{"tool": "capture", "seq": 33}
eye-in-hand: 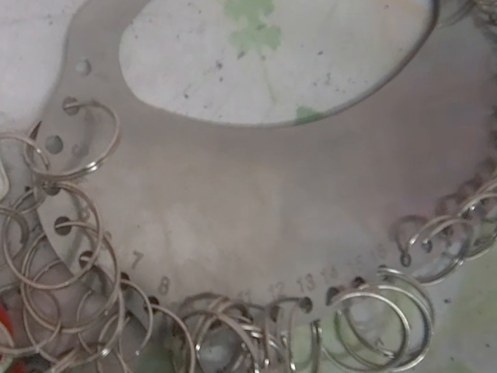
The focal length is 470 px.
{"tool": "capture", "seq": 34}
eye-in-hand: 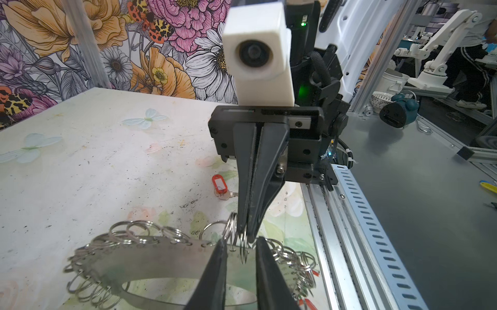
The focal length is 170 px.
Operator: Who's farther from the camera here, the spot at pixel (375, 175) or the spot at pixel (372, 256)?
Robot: I think the spot at pixel (375, 175).
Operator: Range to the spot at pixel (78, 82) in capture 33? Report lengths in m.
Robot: Roughly 0.11 m.
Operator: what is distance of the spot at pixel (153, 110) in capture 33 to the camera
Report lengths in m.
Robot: Estimated at 0.12 m.
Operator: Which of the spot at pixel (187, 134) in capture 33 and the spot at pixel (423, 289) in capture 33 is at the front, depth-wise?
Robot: The spot at pixel (187, 134) in capture 33 is nearer the lens.
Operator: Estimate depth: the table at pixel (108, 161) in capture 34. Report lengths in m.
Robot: I'd say 0.37 m.
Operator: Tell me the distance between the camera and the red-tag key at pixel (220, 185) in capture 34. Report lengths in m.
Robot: It's roughly 0.35 m from the lens.
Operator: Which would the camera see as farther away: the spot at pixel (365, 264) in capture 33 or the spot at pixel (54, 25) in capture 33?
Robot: The spot at pixel (365, 264) in capture 33 is the farther one.
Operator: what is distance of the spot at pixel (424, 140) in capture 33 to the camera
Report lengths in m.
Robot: It's 0.18 m away.
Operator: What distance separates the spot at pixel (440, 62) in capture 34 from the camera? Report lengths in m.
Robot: Maybe 0.88 m.
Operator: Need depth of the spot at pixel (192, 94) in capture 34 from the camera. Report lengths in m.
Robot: About 0.72 m from the camera.
